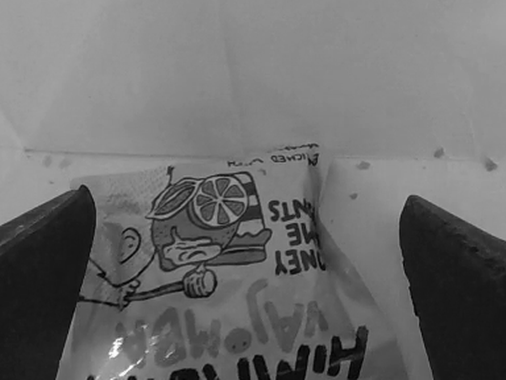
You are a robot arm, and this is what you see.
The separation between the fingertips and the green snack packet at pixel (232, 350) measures 39mm.
